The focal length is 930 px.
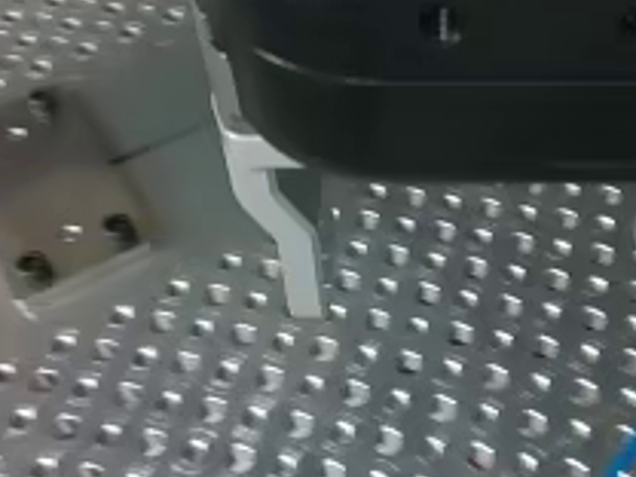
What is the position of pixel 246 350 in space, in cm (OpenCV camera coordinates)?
(-2.3, 3.7, 30.8)

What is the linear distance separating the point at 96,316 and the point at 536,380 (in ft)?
0.488

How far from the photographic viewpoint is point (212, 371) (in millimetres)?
304

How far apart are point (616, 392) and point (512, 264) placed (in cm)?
5.9

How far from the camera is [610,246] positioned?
1.044ft

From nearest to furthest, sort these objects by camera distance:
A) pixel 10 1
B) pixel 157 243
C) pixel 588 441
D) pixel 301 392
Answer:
pixel 588 441, pixel 301 392, pixel 157 243, pixel 10 1

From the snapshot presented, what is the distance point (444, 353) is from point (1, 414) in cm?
14.1

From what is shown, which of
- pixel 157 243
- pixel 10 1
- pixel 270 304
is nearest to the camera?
pixel 270 304

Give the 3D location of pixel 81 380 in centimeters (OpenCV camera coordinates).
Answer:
(-7.6, 4.6, 30.9)

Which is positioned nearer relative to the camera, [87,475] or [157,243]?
[87,475]

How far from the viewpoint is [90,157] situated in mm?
366

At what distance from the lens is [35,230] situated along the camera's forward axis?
0.344 metres

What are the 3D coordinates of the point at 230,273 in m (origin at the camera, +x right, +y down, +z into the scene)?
(-0.030, 0.012, 0.328)

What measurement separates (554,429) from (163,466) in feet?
0.390

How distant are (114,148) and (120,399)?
0.368 ft

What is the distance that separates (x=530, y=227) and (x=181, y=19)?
189mm

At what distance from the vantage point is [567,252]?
32.0 centimetres

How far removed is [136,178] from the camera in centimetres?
36.3

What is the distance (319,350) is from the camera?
1.014ft

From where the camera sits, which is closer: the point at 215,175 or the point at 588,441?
the point at 588,441

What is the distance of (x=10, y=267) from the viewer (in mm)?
334

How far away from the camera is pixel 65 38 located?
42.0 cm

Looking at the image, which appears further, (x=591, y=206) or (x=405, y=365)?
(x=591, y=206)
